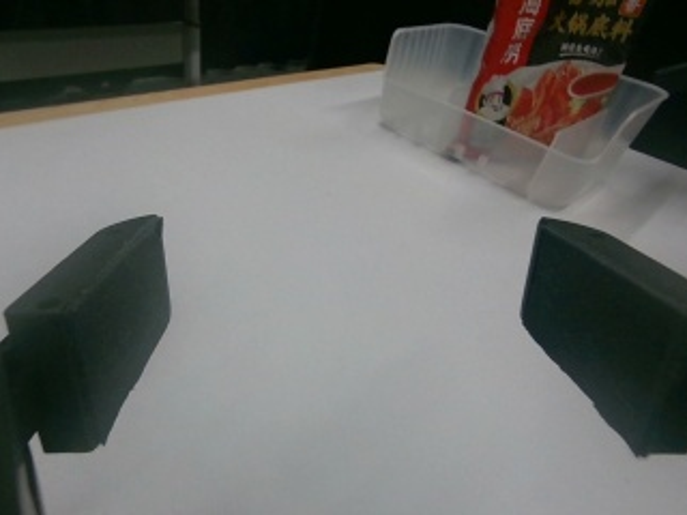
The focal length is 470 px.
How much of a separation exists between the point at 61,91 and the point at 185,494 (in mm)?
2135

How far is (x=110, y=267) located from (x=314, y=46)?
1.619 metres

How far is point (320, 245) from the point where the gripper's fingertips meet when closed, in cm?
21.1

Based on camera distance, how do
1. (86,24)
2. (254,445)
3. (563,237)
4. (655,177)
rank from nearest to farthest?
1. (563,237)
2. (254,445)
3. (655,177)
4. (86,24)

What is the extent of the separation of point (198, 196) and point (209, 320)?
0.416 feet

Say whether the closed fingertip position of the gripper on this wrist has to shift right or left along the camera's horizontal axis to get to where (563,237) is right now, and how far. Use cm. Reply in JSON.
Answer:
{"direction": "right", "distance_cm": 4.5}

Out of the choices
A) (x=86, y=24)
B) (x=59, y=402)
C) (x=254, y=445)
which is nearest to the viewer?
(x=59, y=402)

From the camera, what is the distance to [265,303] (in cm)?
26.5

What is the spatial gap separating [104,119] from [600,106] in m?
0.466

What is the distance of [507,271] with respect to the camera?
336mm

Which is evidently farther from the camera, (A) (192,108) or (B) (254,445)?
(A) (192,108)

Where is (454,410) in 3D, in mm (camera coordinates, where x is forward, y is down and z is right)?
(231, 75, 54)

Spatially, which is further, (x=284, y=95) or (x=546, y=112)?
(x=284, y=95)

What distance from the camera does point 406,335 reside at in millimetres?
266

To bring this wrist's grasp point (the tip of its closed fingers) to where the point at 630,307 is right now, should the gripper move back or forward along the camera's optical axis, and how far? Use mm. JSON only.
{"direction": "back", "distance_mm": 28}

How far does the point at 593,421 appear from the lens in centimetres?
24.2

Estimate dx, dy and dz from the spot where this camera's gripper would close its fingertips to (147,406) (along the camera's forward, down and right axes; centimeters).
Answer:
(9.1, 7.0, -8.4)

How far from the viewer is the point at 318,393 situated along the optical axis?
0.222 metres

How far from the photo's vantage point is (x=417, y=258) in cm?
32.8

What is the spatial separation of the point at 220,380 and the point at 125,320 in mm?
147

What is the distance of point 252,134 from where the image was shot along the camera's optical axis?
1.437ft

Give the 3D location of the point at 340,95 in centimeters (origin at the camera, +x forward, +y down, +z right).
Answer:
(56.3, -19.6, -0.5)

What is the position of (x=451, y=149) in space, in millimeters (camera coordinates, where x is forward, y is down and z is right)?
(457, -105, 104)

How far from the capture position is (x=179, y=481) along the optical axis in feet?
0.579

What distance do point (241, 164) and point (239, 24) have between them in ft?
7.554

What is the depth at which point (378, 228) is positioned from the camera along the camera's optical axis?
0.348 meters

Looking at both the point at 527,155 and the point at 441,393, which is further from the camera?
the point at 527,155
